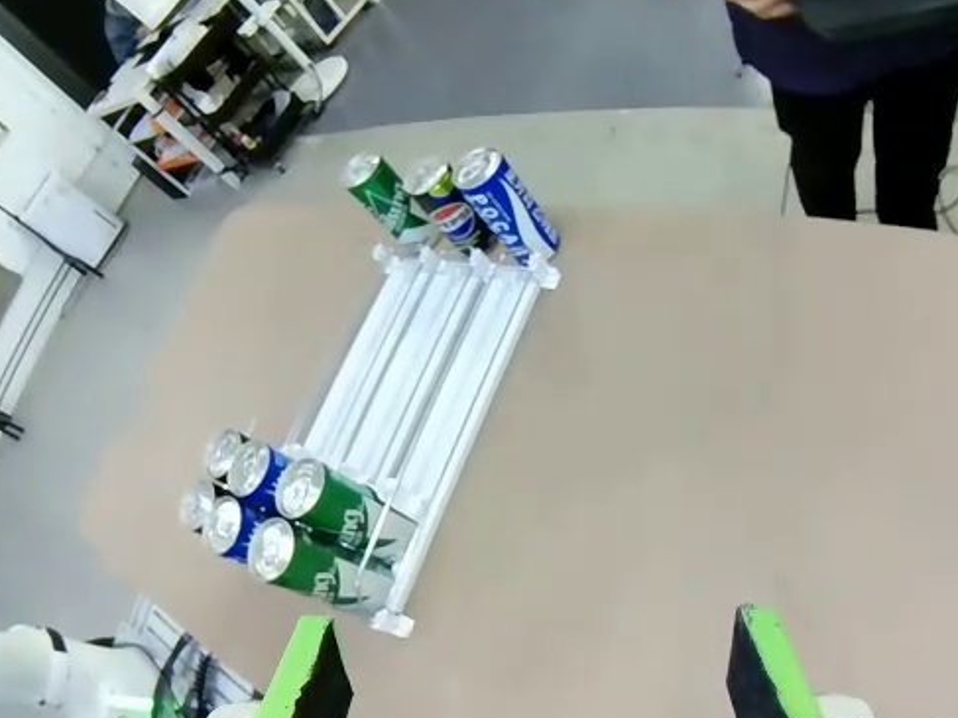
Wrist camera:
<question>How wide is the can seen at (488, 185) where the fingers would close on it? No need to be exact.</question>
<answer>approximately 0.05 m</answer>
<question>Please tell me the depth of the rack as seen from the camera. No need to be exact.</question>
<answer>approximately 0.71 m</answer>
